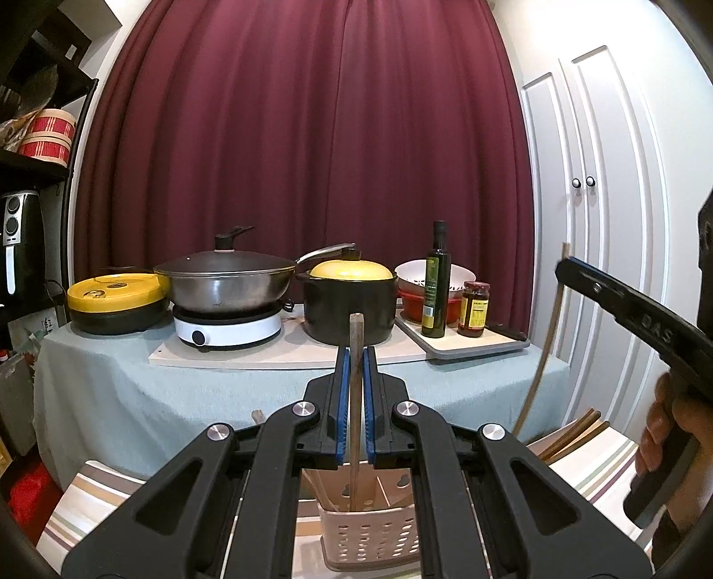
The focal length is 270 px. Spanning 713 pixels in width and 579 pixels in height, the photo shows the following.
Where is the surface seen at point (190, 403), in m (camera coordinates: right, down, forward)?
(-0.281, 0.195, 0.374)

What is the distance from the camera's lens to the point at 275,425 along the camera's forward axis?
6.8 cm

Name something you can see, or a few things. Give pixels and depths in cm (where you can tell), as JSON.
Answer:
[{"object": "wooden chopstick", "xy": [355, 401]}, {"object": "oil bottle", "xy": [436, 290], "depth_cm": 59.6}, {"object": "induction cooker", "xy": [227, 332], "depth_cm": 47.4}, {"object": "sauce jar", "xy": [475, 310], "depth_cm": 60.1}, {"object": "yellow lid", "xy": [351, 270], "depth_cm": 56.8}, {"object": "pink perforated utensil holder", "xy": [370, 537]}]

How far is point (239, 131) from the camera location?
78.6 centimetres

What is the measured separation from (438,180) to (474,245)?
0.954 feet

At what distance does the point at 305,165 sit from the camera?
0.880 metres

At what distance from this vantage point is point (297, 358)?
517 millimetres

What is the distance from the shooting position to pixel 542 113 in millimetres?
791

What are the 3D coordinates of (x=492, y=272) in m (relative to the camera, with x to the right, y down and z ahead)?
(0.508, -0.059, 0.940)

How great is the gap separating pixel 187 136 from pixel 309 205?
0.524 m

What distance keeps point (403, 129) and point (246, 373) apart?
92.8 centimetres

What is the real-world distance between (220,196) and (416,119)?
775 millimetres

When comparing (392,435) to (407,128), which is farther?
(407,128)

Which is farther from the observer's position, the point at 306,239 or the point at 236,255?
the point at 306,239

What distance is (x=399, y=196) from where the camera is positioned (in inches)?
36.65

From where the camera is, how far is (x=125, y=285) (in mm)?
478

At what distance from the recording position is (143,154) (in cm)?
67.9
